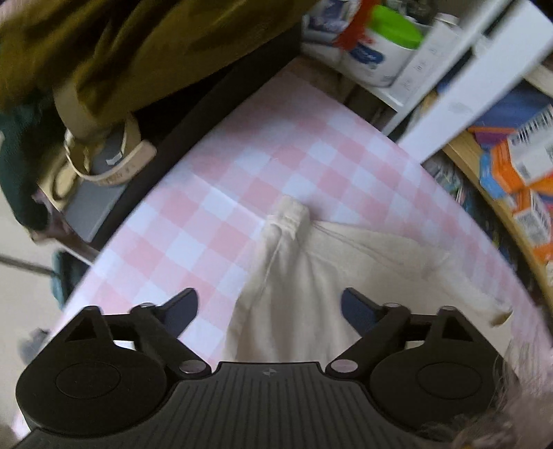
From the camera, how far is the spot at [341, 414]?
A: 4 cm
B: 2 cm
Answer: A
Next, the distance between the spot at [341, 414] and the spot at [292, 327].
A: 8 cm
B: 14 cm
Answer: B
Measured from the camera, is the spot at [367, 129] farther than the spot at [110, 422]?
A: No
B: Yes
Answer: B
